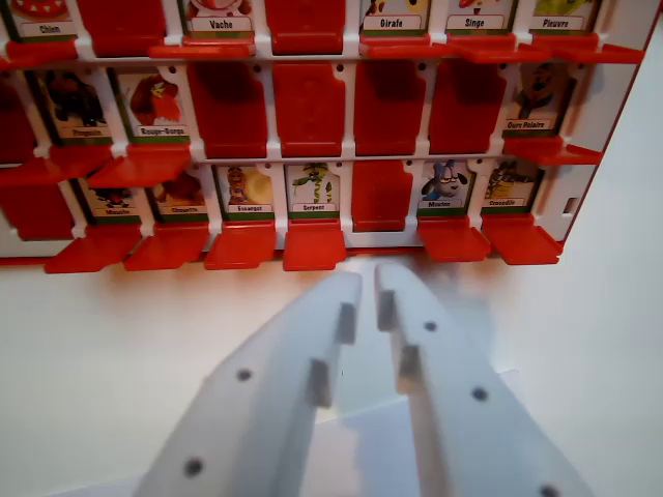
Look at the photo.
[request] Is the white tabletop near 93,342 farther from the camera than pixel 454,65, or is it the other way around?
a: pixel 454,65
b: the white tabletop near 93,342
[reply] b
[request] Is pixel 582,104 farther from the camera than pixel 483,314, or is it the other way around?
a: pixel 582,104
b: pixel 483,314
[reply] b
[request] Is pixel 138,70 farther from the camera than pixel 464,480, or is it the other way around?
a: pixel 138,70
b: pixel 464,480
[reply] a
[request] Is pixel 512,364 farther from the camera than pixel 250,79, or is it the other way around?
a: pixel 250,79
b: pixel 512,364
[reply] b
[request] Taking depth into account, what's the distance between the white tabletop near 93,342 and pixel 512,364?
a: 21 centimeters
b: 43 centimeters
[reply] a
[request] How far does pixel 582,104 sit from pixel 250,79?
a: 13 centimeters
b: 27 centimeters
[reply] a
